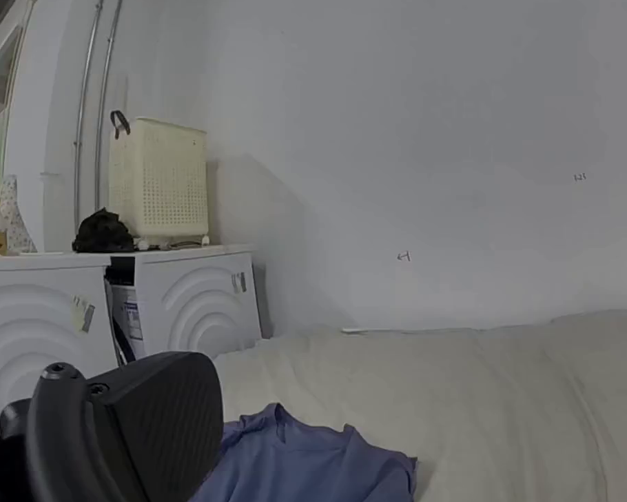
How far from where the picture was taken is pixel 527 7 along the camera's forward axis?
1.06 metres

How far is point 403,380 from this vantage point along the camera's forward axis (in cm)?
86.2

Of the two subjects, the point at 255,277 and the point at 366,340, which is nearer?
the point at 366,340

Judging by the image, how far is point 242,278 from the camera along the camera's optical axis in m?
1.54

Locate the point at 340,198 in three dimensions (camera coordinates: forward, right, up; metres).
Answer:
(1.512, 0.103, 0.202)

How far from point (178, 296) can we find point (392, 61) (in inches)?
44.65

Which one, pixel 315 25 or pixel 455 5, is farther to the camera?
pixel 315 25

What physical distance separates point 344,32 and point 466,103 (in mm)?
627

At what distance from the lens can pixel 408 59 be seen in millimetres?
1320

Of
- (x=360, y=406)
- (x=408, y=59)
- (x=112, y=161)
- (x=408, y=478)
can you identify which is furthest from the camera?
(x=112, y=161)

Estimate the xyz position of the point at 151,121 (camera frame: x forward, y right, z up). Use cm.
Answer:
(143.1, -65.7, 46.0)

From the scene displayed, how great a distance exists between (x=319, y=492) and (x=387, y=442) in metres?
0.16

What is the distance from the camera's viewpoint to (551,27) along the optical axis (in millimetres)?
1023

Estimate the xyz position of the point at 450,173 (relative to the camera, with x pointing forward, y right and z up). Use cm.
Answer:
(127.5, 47.0, 26.3)

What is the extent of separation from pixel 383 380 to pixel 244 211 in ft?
3.63

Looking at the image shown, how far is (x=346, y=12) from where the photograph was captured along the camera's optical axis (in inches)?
56.92

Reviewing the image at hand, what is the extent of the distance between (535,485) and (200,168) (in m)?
1.62

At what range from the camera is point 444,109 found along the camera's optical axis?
126.6 centimetres

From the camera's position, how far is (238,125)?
1780 millimetres

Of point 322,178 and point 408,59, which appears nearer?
point 408,59

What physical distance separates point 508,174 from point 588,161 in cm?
27.9

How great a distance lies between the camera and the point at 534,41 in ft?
3.49

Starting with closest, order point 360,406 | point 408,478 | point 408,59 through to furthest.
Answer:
point 408,478
point 360,406
point 408,59
